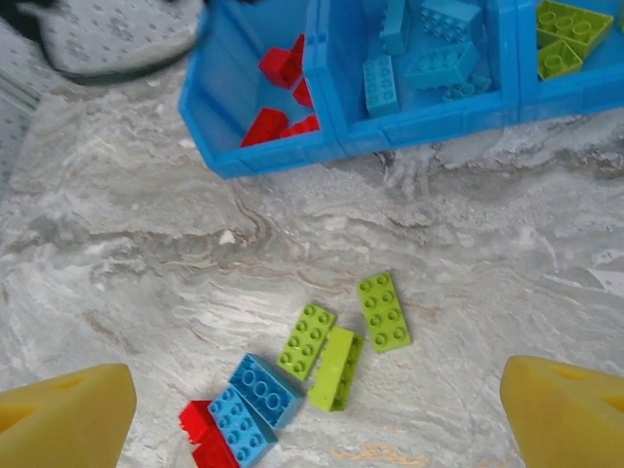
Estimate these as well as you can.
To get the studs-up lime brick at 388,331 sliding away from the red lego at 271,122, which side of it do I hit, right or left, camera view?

Left

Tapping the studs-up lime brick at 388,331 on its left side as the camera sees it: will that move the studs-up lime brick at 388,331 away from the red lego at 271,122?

Yes

